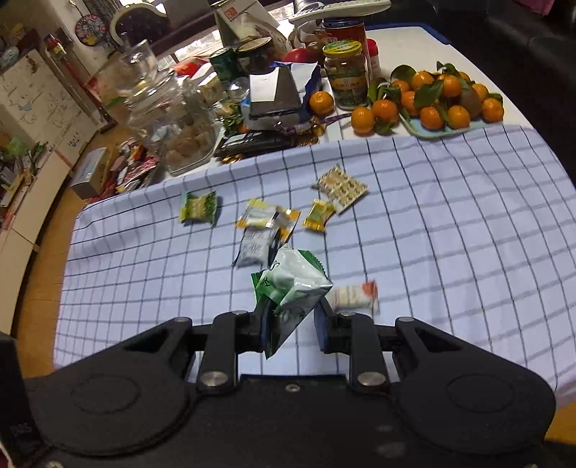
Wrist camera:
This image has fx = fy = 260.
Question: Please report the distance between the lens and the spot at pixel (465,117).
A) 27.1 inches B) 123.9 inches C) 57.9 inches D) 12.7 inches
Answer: D

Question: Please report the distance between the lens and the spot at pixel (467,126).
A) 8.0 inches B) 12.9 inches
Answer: B

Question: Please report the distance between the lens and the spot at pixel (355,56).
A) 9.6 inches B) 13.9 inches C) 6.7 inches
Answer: B

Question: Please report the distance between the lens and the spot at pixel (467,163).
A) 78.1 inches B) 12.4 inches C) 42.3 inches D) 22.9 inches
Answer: B

